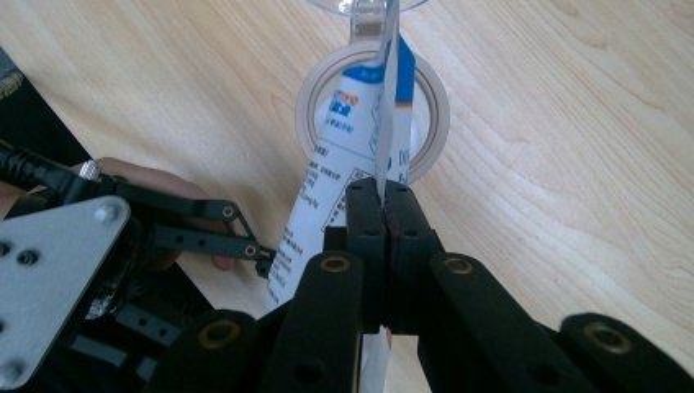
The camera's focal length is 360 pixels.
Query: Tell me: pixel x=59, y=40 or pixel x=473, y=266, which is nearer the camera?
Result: pixel x=473, y=266
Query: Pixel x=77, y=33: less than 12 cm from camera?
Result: no
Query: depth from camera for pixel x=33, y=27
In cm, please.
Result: 27.9 cm
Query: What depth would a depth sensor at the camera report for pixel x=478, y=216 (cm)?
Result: 27.3 cm
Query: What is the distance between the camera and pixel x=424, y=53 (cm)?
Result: 27.6 cm
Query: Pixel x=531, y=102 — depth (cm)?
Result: 27.5 cm
